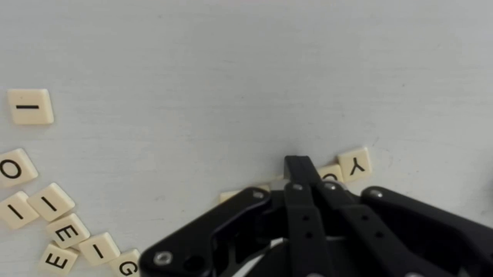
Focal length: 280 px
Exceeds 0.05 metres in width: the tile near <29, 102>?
nope
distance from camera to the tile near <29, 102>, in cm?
roughly 14.9 centimetres
